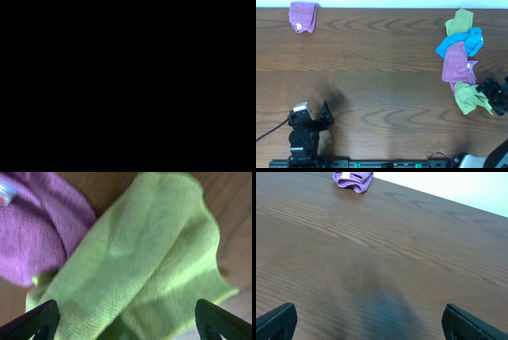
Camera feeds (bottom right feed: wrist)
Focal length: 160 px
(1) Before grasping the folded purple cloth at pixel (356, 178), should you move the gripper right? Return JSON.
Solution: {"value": false}
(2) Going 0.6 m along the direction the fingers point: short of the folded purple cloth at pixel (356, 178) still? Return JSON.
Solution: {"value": false}
